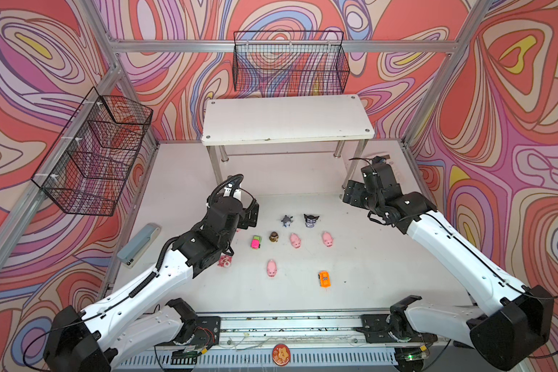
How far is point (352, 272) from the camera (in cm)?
86.6
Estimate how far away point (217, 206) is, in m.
0.57
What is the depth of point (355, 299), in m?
0.83
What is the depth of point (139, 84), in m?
1.03
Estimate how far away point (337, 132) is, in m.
0.78
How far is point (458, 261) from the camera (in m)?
0.46
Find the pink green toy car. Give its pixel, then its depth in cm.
(255, 242), 89.8 cm
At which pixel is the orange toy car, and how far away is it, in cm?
(323, 276), 82.4 cm
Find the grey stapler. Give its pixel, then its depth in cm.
(141, 242), 87.0 cm
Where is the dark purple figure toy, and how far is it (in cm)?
(310, 220), 91.8 cm
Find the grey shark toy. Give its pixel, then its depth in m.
(286, 221), 0.937 m
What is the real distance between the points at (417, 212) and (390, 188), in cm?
8.3
